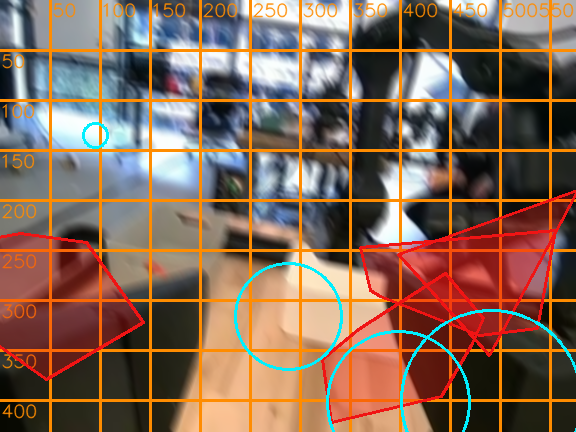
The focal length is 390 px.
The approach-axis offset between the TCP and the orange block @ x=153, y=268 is 37.7 centimetres.
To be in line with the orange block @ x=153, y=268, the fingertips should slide 15.8 centimetres to the left.
